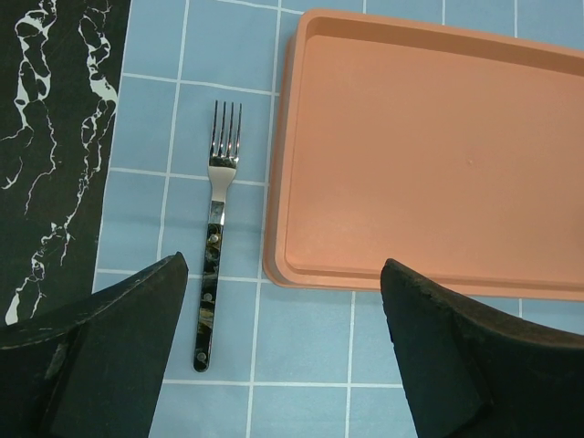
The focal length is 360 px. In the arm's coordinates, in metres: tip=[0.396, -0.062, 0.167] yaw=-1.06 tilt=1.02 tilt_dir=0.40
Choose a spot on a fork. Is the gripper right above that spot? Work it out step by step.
Fork: pixel (224, 154)
Spot straight below the gripper: (252, 269)
Offset right in the image ≈ -0.026 m
Offset up in the image ≈ 0.095 m
Image right, in the arm's axes = (cos(yaw), sin(yaw)) = (cos(-1.06), sin(-1.06)) = (0.489, -0.872)
Image up, in the arm's axes = (-sin(yaw), cos(yaw)) = (0.872, 0.489)
Move = offset right * image right + offset up * image up = -0.026 * (0.489, -0.872) + 0.095 * (0.872, 0.489) = (0.070, 0.069) m
Goal = tip + move = (0.396, -0.062) + (0.070, 0.069) = (0.466, 0.007) m
Distance to move = sqrt(0.070^2 + 0.069^2) = 0.098 m
Lined up (within 0.02 m)? 0.098 >= 0.02, so no
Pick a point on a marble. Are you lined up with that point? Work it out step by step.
Marble: pixel (61, 46)
Spot straight below the gripper: (252, 269)
Offset right in the image ≈ -0.162 m
Offset up in the image ≈ 0.181 m
Image right, in the arm's axes = (cos(yaw), sin(yaw)) = (cos(-1.06), sin(-1.06)) = (0.489, -0.872)
Image up, in the arm's axes = (-sin(yaw), cos(yaw)) = (0.872, 0.489)
Move = offset right * image right + offset up * image up = -0.162 * (0.489, -0.872) + 0.181 * (0.872, 0.489) = (0.079, 0.230) m
Goal = tip + move = (0.396, -0.062) + (0.079, 0.230) = (0.475, 0.168) m
Distance to move = sqrt(0.079^2 + 0.230^2) = 0.243 m
Lined up (within 0.02 m)? 0.243 >= 0.02, so no
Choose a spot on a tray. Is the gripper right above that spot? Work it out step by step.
Tray: pixel (429, 151)
Spot straight below the gripper: (252, 269)
Offset right in the image ≈ 0.153 m
Offset up in the image ≈ 0.105 m
Image right, in the arm's axes = (cos(yaw), sin(yaw)) = (cos(-1.06), sin(-1.06)) = (0.489, -0.872)
Image up, in the arm's axes = (-sin(yaw), cos(yaw)) = (0.872, 0.489)
Move = offset right * image right + offset up * image up = 0.153 * (0.489, -0.872) + 0.105 * (0.872, 0.489) = (0.166, -0.082) m
Goal = tip + move = (0.396, -0.062) + (0.166, -0.082) = (0.562, -0.144) m
Distance to move = sqrt(0.166^2 + (-0.082)^2) = 0.185 m
Lined up (within 0.02 m)? 0.185 >= 0.02, so no
